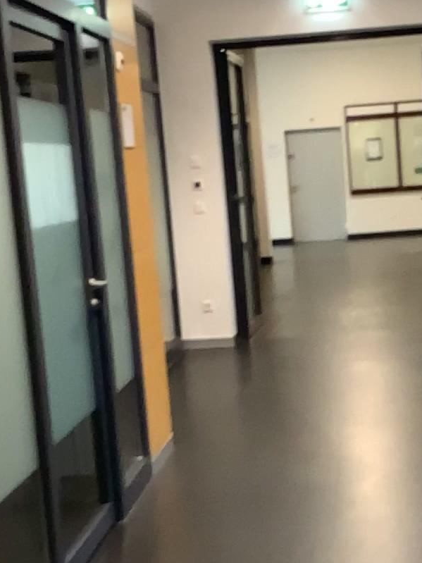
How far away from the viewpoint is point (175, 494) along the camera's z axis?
4.97 m

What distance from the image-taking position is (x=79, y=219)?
470cm

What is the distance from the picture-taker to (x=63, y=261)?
454 centimetres

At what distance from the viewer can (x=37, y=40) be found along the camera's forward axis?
4.12 metres
